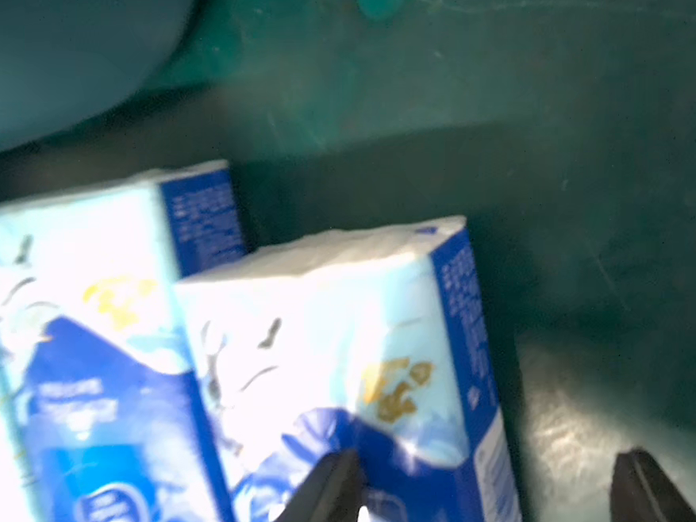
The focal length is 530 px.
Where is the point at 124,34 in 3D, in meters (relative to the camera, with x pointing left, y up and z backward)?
(0.039, 0.039, -0.103)

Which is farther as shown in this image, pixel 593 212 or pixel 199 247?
pixel 199 247

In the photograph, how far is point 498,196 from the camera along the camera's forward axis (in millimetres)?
104

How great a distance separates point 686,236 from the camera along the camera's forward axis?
0.09 meters

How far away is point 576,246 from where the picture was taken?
0.10 metres

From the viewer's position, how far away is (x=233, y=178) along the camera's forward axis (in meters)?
0.13

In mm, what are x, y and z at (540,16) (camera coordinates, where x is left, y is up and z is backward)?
(-36, 43, -91)

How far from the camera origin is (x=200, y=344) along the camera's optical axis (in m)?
0.11

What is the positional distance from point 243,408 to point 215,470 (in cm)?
1.9

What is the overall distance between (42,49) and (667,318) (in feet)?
0.38

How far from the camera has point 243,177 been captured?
0.13 meters

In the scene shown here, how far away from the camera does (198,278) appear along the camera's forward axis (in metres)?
0.11

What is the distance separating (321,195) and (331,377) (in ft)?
0.13

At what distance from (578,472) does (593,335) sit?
0.094 ft

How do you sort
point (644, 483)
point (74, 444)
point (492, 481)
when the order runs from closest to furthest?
point (644, 483), point (492, 481), point (74, 444)

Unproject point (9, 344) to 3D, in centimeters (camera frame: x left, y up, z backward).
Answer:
(7.0, -1.5, -13.6)

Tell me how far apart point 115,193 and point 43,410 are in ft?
0.17

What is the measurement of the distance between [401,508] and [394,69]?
0.08 metres

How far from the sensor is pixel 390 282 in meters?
0.09

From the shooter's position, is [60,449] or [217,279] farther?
[60,449]

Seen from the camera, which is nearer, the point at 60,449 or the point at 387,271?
the point at 387,271

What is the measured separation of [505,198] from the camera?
103 mm

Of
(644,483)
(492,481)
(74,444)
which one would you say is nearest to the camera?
(644,483)
